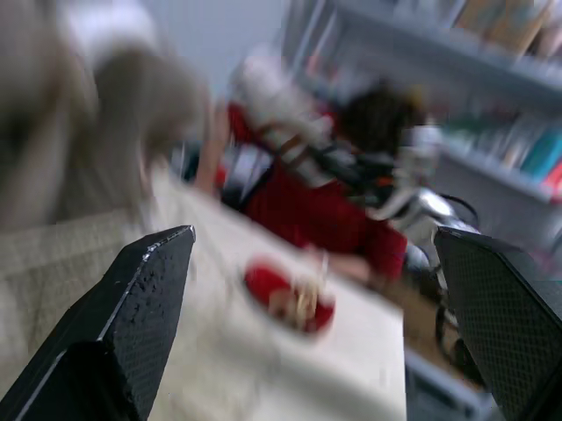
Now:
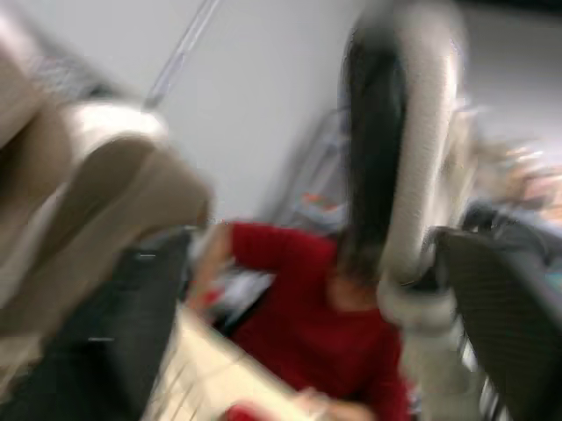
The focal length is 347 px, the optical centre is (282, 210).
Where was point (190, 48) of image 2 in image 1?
out of view
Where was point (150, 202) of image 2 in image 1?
[156, 105]
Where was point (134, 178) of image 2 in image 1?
[137, 83]
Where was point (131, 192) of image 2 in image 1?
[137, 97]
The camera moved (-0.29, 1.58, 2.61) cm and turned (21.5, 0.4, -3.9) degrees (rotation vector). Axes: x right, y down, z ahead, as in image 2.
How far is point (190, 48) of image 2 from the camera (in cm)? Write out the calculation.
In image 1: out of view, so can't triangulate
Depth by eye ≈ 110.4 cm
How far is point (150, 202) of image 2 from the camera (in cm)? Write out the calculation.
In image 1: (156, 105)
Lens distortion: small
With the camera's turn undone = (156, 105) rotated by (-21.5, -0.4, 3.9) degrees = (162, 230)
Shift in y = 230 - 202 = 28 px
Pixels from centre = 230 - 210 = 20 px
Depth = (focal length × move down - pixels from centre × move ahead) / shift = (347 × 1.58 - 20 × 2.61) / 28 = (548.26 - 52.2) / 28 = 496.06 / 28 = 17.7 cm
